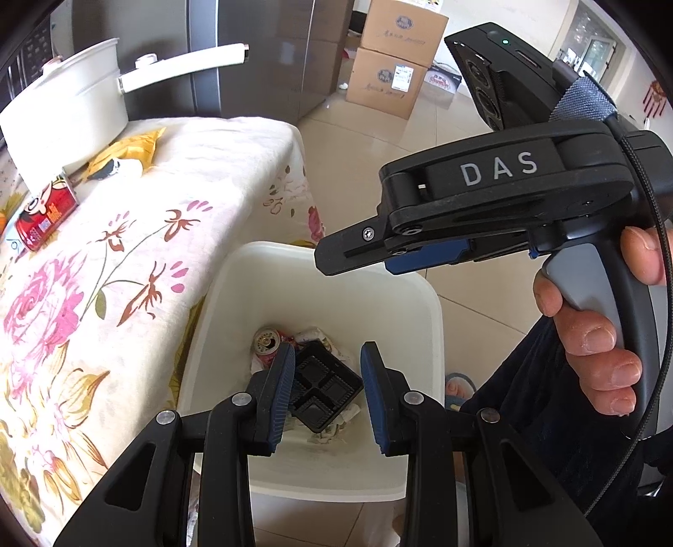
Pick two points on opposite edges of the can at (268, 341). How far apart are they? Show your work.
Actual size ≈ 5.3 cm
Edges: (257, 357), (278, 330)
Size in pixels = √((278 − 257)² + (357 − 330)²) = 34 px
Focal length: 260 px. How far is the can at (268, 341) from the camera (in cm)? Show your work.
Depth = focal length × actual size ÷ size in pixels = 260 × 5.3 ÷ 34 = 40.5 cm
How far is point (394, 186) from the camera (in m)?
0.070
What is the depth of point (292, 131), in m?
0.280
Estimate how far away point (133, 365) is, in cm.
12.3
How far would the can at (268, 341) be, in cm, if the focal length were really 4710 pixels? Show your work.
Depth = focal length × actual size ÷ size in pixels = 4710 × 5.3 ÷ 34 = 734.2 cm
